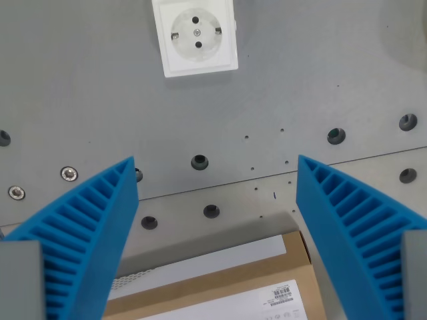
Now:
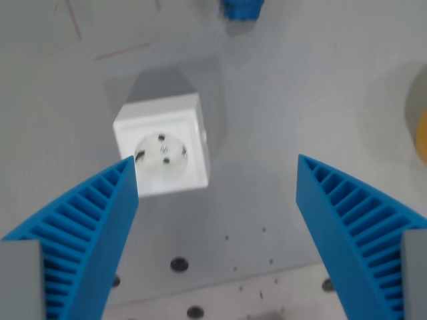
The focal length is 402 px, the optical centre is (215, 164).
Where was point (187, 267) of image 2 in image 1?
[207, 165]
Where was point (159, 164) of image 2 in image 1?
[192, 47]
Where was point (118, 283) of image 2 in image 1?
[140, 178]
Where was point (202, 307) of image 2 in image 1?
[218, 206]
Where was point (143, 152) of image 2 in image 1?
[177, 33]
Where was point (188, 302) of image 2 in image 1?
[205, 201]
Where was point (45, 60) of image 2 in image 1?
out of view
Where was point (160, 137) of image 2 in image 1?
[194, 20]
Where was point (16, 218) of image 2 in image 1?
[47, 107]
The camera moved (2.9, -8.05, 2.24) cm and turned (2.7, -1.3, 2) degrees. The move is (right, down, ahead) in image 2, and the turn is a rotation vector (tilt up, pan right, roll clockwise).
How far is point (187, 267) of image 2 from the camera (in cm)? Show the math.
In image 1: (207, 165)
Lens distortion: small
Without the rotation = (207, 165) rotated by (-2.7, 1.3, -2) degrees = (216, 184)
Disparity in y = 184 - 267 = -83 px
Pixels from centre = 184 - 164 = 20 px
Depth = (focal length * move down - pixels from centre * move ahead) / disparity = (402 * (-8.05) - 20 * 2.24) / (-83) = (-3236.1 - 44.8) / (-83) = -3280.9 / (-83) = 39.5 cm
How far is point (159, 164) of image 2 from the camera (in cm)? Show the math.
In image 1: (192, 47)
Lens distortion: small
Without the rotation = (192, 47) rotated by (-2.7, 1.3, -2) degrees = (198, 68)
Disparity in y = 68 - 164 = -96 px
Pixels from centre = 68 - 164 = -96 px
Depth = (focal length * move down - pixels from centre * move ahead) / disparity = (402 * (-8.05) - (-96) * 2.24) / (-96) = (-3236.1 - (-215.04)) / (-96) = -3021.06 / (-96) = 31.5 cm
